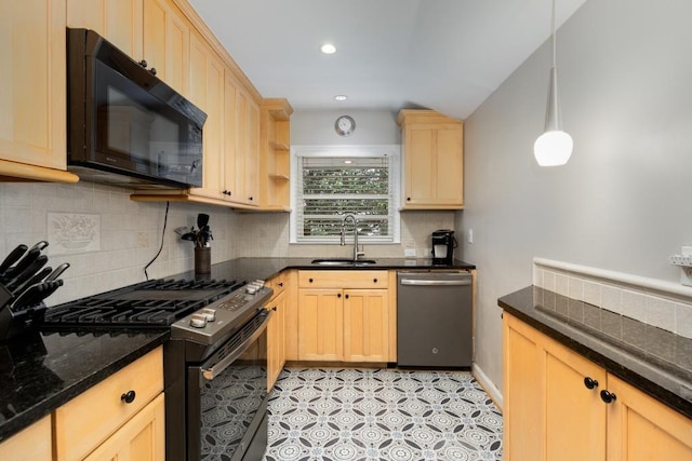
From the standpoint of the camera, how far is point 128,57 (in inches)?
47.0

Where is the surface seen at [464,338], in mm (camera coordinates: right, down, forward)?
(1028, 939, 2863)

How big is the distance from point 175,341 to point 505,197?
84.8 inches

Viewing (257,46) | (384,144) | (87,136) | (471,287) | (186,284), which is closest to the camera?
(87,136)

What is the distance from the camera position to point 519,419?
1.36 m

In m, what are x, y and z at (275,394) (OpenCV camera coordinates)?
(-0.55, 1.27, 2.54)

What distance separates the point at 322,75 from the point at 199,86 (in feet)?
3.41

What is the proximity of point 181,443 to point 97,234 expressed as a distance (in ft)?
3.48

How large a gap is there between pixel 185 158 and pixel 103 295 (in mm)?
757

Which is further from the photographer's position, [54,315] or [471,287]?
[471,287]

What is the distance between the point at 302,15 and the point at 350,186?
1.88 meters

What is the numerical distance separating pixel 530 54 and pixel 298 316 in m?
2.57

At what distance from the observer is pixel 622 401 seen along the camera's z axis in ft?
2.69

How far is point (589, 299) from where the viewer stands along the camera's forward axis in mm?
1443

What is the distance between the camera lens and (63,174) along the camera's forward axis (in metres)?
1.01

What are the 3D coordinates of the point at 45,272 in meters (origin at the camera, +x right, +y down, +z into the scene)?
(-1.00, 0.14, 1.10)

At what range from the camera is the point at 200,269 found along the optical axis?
7.63ft

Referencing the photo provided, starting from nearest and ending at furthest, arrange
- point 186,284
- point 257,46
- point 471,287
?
point 186,284 < point 257,46 < point 471,287

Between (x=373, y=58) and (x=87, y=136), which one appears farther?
(x=373, y=58)

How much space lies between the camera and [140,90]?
127 centimetres

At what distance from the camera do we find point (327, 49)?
2229 millimetres

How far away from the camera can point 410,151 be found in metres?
3.19

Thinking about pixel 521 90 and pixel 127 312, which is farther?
pixel 521 90
